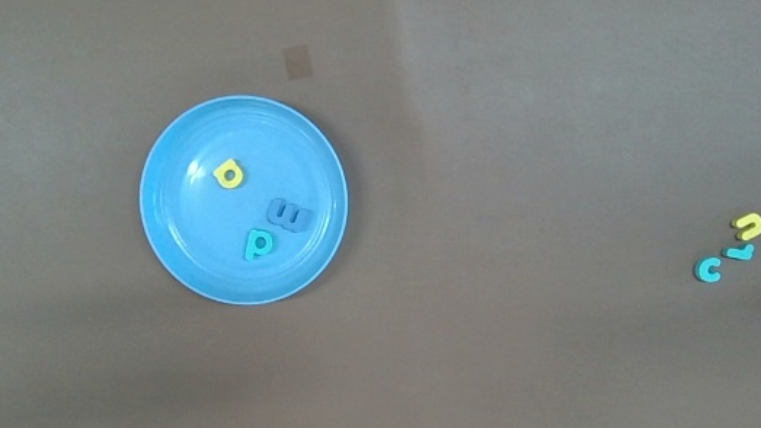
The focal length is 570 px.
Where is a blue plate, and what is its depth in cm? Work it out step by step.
Pixel: (242, 182)
Edge pixels: (140, 200), (347, 200)
Size in pixels = 347 - 140 = 207 px
True size ≈ 19.6 cm
Distance from the camera = focal length · true size / size in pixels = 570 · 19.6 / 207 = 54.0 cm
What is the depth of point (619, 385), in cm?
58.7
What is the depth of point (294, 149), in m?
0.55
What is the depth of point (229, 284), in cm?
56.0
